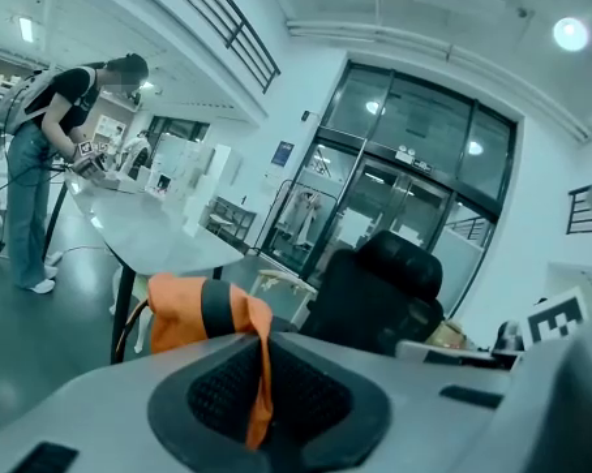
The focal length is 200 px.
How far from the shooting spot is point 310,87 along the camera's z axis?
326.9cm

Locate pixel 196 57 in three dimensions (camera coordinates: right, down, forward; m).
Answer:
(-1.202, -2.386, 1.835)

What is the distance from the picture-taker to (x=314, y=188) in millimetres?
3596

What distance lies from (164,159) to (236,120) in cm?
203.8

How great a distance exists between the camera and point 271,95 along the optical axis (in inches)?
137.47

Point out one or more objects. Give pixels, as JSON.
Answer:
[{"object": "orange strap", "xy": [261, 392]}, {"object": "bag", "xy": [193, 309]}]

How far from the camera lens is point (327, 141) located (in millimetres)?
3487

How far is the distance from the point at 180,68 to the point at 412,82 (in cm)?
424.4

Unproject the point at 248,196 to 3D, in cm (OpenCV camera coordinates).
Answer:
(-87.6, -76.2, 355.9)

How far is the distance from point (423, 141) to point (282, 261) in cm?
332.5

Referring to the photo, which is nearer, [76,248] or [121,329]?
[121,329]

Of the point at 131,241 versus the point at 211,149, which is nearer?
the point at 131,241

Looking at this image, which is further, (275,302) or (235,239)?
(235,239)

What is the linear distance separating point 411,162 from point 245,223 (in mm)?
3015

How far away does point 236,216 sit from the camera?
3395 millimetres

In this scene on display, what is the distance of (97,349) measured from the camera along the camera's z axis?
2.102ft

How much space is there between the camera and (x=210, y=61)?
203.6 cm

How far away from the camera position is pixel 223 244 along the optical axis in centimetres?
103.2
